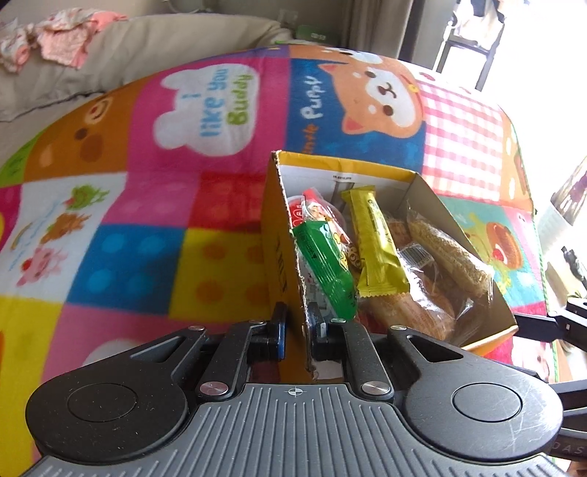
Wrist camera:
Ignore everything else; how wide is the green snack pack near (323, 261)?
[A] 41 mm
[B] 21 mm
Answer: [B]
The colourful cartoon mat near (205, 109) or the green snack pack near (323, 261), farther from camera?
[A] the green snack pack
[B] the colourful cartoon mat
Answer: [B]
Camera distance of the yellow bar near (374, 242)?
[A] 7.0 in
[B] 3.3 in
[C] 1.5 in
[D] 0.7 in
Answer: [A]
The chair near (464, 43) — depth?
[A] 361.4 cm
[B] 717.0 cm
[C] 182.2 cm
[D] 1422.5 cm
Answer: [C]
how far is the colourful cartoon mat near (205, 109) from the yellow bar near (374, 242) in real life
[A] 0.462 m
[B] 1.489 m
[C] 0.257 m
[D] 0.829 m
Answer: [C]
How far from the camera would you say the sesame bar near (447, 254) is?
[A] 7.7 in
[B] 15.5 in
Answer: [A]
